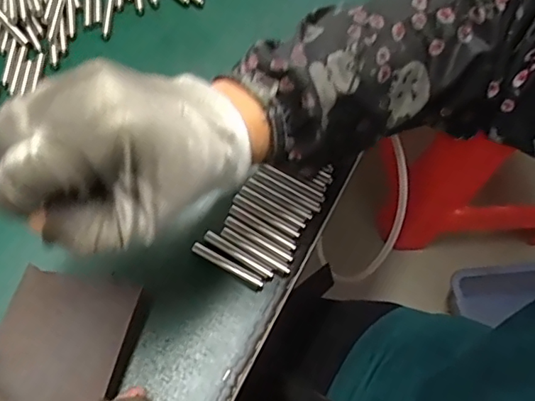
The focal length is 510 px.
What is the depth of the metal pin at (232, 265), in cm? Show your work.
Edge pixels: (193, 245), (263, 286)
Actual span ≈ 5.0 cm
Span in pixels = √((263 − 193)² + (286 − 245)²) = 81 px
Distance = focal length × actual span ÷ span in pixels = 510 × 5.0 ÷ 81 = 31.5 cm
